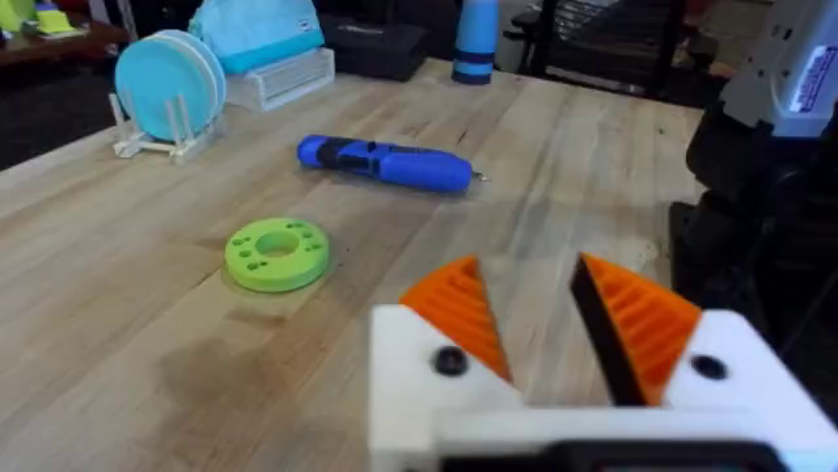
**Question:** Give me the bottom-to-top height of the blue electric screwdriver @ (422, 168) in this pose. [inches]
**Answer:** 1.7 in.

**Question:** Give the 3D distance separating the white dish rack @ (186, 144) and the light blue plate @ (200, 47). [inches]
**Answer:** 4.7 in.

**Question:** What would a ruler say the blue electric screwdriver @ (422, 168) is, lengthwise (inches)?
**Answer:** 8.9 in.

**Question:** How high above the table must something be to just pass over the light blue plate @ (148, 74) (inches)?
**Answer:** 4.5 in.

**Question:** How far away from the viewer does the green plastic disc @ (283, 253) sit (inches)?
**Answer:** 17.3 in.

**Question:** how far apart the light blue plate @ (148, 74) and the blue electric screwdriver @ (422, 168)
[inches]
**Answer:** 13.6 in.

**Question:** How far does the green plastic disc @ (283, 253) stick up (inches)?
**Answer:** 0.9 in.

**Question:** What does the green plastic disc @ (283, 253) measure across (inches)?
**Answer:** 3.4 in.

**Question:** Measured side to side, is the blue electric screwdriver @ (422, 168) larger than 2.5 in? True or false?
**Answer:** False.

